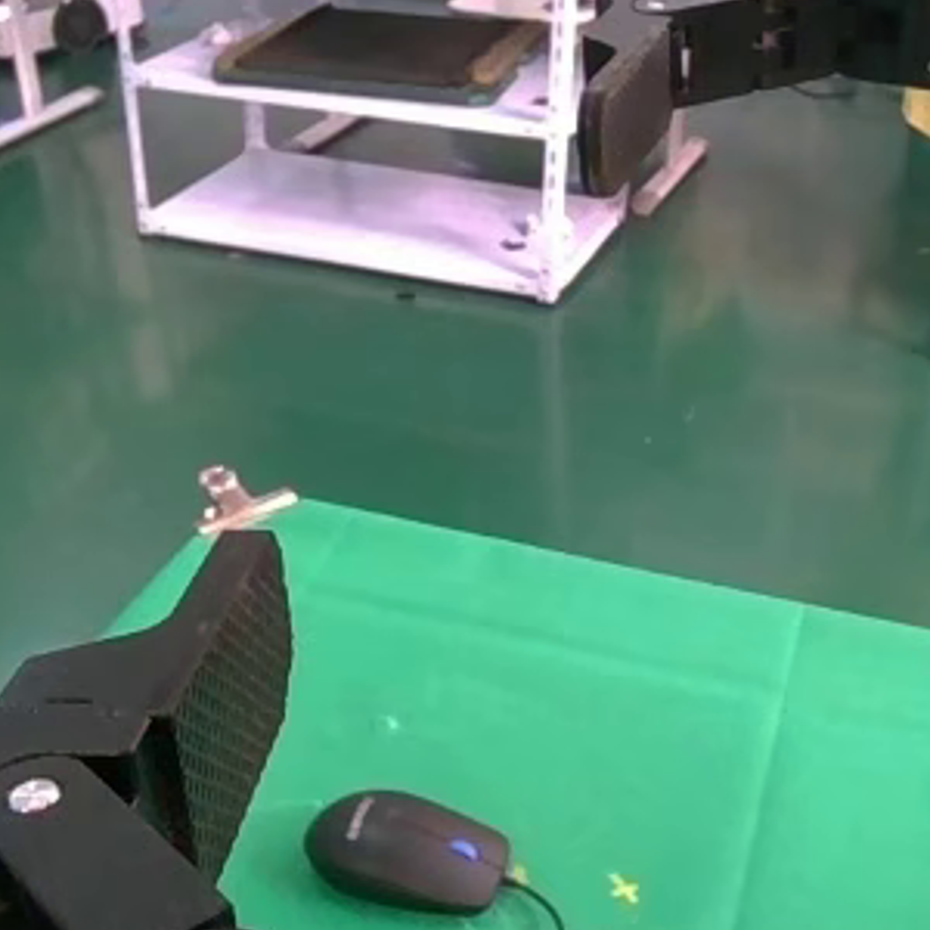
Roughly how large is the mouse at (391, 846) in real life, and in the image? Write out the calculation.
True span: about 10.7 cm
Edges: (311, 825), (502, 877)
Span in the image = sqrt((502 - 311)^2 + (877 - 825)^2) = 198 px
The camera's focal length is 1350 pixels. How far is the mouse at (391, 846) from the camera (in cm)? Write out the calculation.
Distance from the camera = focal length * true span / span in the image = 1350 * 10.7 / 198 = 73.0 cm
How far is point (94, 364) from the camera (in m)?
2.624
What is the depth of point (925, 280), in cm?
314.5
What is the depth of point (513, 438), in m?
2.477
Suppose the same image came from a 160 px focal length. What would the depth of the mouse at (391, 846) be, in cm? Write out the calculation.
Distance from the camera = focal length * true span / span in the image = 160 * 10.7 / 198 = 8.6 cm
